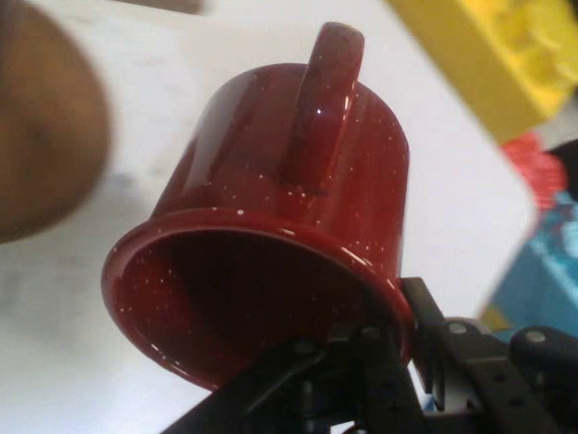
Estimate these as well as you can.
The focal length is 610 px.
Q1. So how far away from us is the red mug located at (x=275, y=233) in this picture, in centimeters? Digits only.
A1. 14.1

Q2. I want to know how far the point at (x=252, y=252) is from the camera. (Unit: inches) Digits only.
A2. 9.0

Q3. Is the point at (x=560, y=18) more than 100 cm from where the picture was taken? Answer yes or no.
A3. no

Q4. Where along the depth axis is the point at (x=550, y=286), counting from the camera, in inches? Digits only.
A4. 37.2

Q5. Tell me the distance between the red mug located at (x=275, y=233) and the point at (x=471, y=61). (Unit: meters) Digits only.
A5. 0.700

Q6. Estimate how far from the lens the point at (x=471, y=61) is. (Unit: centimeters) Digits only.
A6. 77.1

